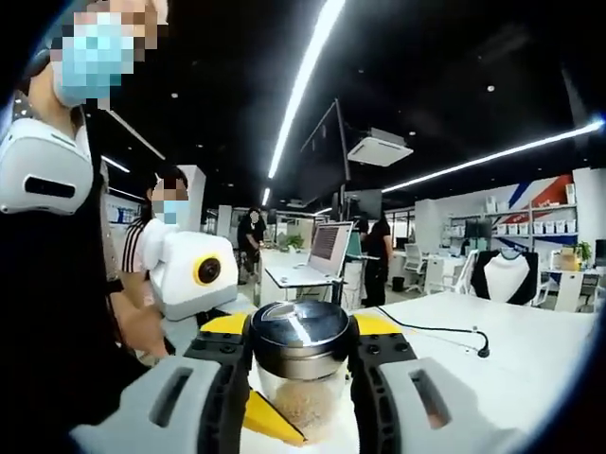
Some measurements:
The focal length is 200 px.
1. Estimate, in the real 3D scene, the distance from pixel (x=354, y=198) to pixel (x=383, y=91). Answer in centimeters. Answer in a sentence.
A straight line from pixel (x=354, y=198) to pixel (x=383, y=91) would be 151.7 cm long.
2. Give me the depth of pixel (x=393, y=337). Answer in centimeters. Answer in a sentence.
From the lens, pixel (x=393, y=337) is about 7.3 cm away.
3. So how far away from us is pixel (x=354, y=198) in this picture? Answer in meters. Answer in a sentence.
The depth of pixel (x=354, y=198) is 2.134 m.
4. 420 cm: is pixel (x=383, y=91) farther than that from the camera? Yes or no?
No.
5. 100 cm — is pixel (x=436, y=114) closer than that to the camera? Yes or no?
No.
